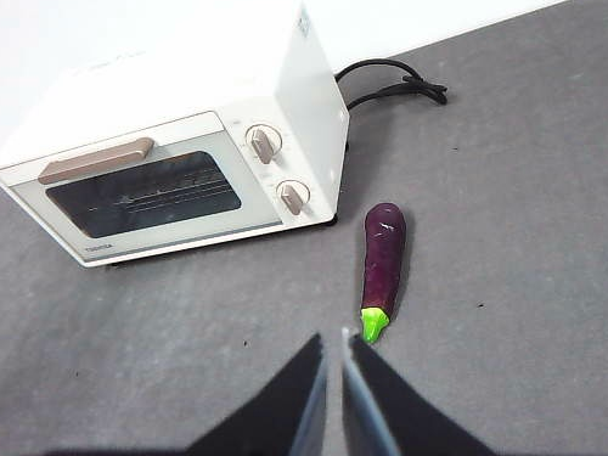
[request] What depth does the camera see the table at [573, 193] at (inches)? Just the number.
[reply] 22.4
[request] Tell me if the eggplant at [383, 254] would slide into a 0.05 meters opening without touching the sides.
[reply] yes
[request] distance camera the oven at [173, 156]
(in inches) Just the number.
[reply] 22.8
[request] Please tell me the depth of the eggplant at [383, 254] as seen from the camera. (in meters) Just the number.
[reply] 0.552
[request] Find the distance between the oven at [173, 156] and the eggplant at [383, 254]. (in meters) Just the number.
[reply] 0.244
